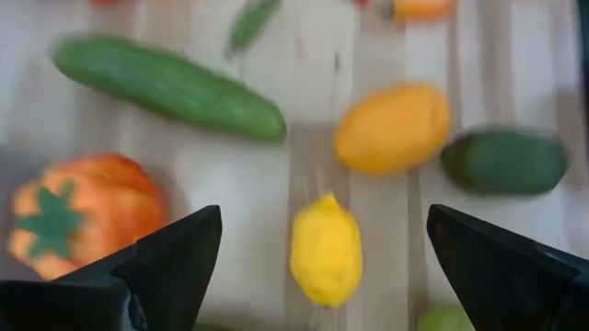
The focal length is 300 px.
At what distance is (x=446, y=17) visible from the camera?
9.49 inches

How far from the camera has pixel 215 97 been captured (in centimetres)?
19.7

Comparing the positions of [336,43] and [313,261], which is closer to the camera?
[313,261]

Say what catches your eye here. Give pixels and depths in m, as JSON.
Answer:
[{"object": "long cucumber", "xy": [167, 85], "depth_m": 0.196}, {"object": "dark green avocado", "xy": [505, 160], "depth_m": 0.186}, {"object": "green star stem", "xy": [52, 222], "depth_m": 0.161}, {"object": "orange mango-shaped fruit", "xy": [393, 127], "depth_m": 0.183}, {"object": "small yellow lemon", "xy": [327, 248], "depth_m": 0.167}]

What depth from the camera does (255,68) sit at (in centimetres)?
23.5

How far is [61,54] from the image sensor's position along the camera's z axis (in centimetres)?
19.7

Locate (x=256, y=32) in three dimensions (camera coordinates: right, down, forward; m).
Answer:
(-0.033, -0.109, 0.237)

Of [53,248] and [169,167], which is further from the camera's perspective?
[169,167]

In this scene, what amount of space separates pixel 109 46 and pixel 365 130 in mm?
177

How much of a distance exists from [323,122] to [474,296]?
166mm

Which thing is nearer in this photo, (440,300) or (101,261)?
(101,261)

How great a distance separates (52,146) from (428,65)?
299 mm

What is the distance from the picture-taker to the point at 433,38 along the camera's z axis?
0.239 m

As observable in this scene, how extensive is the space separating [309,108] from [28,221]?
188 millimetres

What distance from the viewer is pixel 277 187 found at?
0.733 feet

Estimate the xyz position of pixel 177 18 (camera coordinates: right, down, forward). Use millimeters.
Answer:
(-97, -122, 240)

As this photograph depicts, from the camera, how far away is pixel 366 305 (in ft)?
0.699

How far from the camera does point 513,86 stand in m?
0.234
